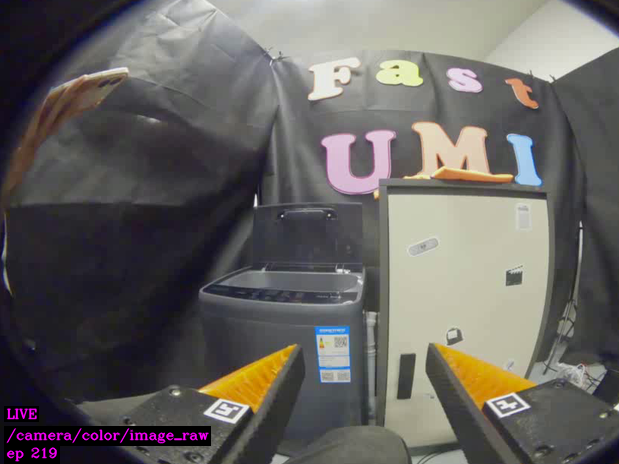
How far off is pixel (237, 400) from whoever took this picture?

~78 millimetres

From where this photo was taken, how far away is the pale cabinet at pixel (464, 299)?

~367 millimetres

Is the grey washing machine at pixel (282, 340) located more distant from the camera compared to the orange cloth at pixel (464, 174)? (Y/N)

Y

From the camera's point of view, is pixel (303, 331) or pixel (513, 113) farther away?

pixel (513, 113)

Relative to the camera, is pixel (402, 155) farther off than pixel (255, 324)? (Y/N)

Y

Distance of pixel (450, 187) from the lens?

~374 millimetres

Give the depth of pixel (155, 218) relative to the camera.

~550 millimetres

